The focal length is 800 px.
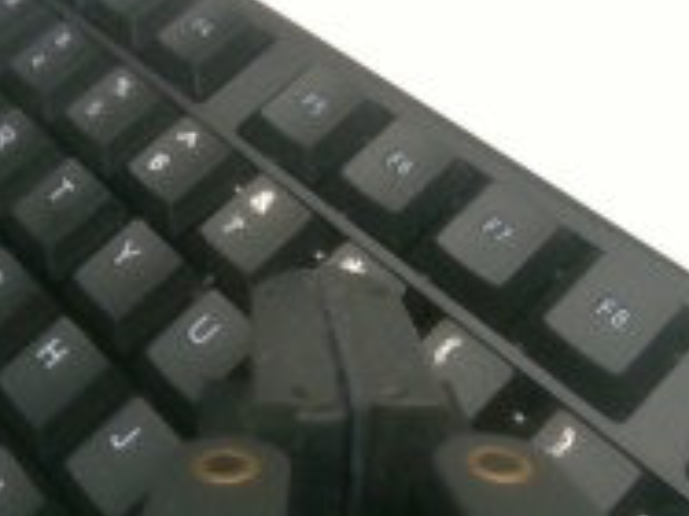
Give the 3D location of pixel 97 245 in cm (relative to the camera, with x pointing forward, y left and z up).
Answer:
(12.8, 4.1, 0.2)

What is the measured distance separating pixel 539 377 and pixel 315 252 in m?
0.037

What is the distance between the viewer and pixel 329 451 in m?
0.073

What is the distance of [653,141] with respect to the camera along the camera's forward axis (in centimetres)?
15.4

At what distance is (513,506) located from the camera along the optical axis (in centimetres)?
6.3

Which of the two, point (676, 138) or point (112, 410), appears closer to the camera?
point (112, 410)

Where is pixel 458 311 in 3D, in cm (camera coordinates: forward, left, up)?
(11.7, -1.6, -0.8)

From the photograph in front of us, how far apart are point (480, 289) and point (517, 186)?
0.019 meters

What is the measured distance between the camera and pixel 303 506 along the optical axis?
0.074 metres

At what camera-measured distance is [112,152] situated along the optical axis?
13.5 centimetres

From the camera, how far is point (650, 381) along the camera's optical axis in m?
0.109

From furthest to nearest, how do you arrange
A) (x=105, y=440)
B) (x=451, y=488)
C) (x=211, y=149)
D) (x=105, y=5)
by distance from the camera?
(x=105, y=5) > (x=211, y=149) > (x=105, y=440) > (x=451, y=488)

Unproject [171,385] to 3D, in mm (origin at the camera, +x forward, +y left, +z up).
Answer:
(112, 25, -18)

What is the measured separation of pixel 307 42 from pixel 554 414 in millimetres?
78

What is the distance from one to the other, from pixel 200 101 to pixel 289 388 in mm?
80

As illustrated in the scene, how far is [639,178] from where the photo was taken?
5.90 inches

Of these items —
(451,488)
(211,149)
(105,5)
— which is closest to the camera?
(451,488)

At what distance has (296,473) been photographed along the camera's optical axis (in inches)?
2.88

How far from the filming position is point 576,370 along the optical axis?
4.33 inches

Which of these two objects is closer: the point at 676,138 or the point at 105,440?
the point at 105,440

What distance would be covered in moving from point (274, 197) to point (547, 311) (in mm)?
44

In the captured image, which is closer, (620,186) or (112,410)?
(112,410)
